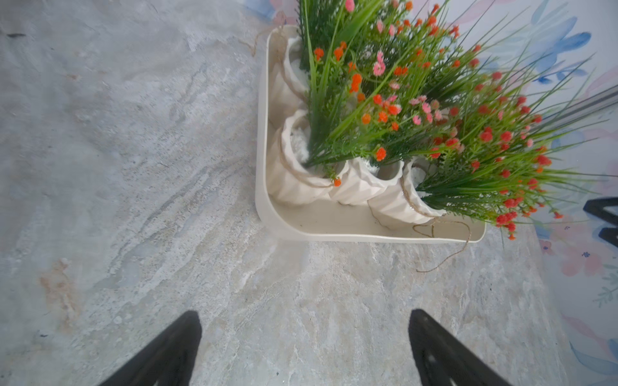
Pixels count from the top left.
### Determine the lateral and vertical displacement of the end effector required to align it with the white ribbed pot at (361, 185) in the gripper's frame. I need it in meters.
Aligning the claw with the white ribbed pot at (361, 185) in the tool frame takes 0.071 m to the right and 0.023 m down.

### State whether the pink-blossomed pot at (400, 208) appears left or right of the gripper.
I'm going with right.

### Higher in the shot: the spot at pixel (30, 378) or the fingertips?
The fingertips are higher in the shot.

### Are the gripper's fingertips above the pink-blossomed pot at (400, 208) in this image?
No.

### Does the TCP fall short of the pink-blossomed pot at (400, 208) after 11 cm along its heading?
Yes.

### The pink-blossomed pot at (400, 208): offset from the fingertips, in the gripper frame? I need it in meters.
Go 0.137 m to the right, 0.067 m down and 0.208 m forward.

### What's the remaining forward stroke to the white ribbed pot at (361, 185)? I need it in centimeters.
That'd be 18.4 cm.

